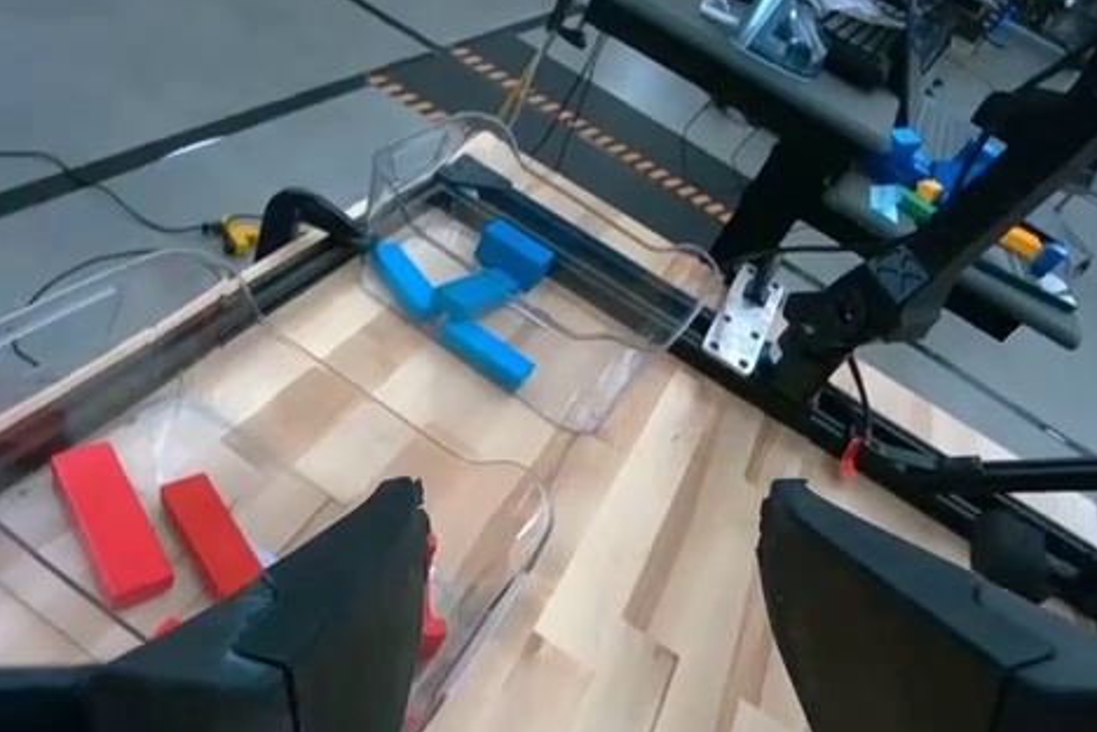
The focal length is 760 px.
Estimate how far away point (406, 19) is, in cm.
315.9
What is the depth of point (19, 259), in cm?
158.3
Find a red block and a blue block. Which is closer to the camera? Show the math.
Red block: pixel (132, 568), depth ≈ 36.8 cm
Blue block: pixel (477, 346), depth ≈ 57.5 cm
Comparison: 36.8 < 57.5
Closer to the camera: red block
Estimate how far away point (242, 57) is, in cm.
249.3
